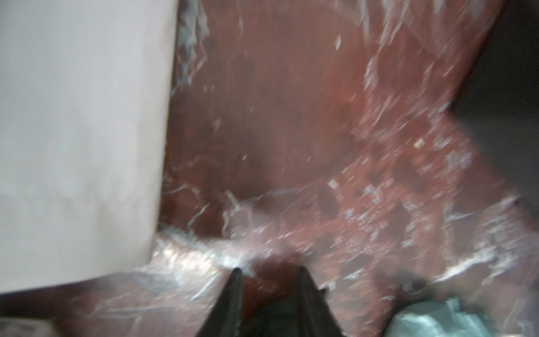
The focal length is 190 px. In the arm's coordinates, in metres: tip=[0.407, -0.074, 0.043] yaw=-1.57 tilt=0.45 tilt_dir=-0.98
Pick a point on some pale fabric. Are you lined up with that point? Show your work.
Pale fabric: pixel (87, 54)
Going straight down, the gripper lands at: (254, 245)
Error right in the picture ~ -0.060 m
Error up in the picture ~ 0.090 m
Picture right, in the arm's axes = (cos(yaw), sin(yaw)) = (cos(-1.57), sin(-1.57)) = (0.001, -1.000)
Picture up, in the arm's axes = (-sin(yaw), cos(yaw)) = (1.000, 0.001)
Move = error right * picture right + error up * picture up = -0.060 * (0.001, -1.000) + 0.090 * (1.000, 0.001) = (0.090, 0.060) m
Goal = tip + move = (0.407, -0.074) + (0.090, 0.060) = (0.497, -0.014) m
Length of the move = sqrt(0.090**2 + 0.060**2) = 0.108 m
Lined up (within 0.02 m)? 0.108 >= 0.02, so no
